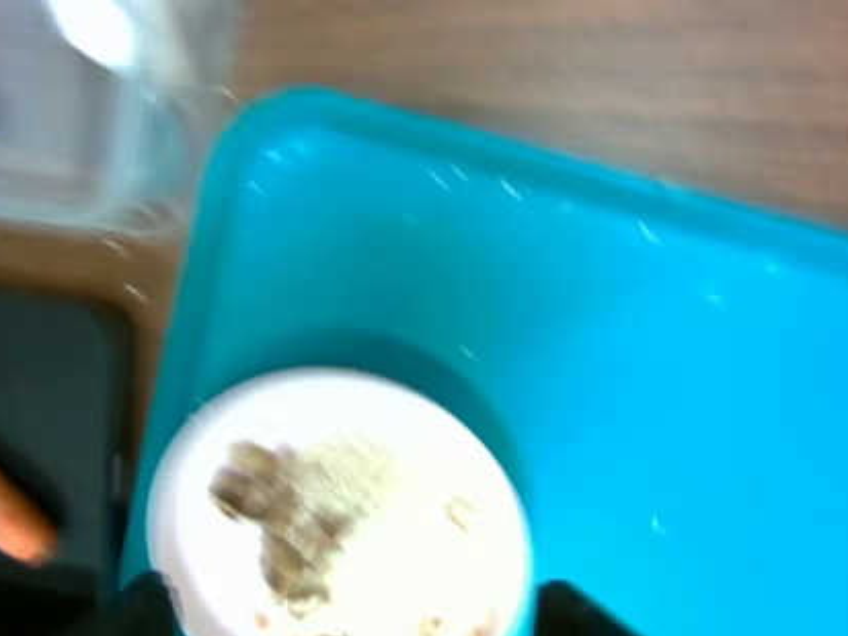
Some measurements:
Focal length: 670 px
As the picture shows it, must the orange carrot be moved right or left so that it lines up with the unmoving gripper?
right
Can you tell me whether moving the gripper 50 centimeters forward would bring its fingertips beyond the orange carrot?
yes
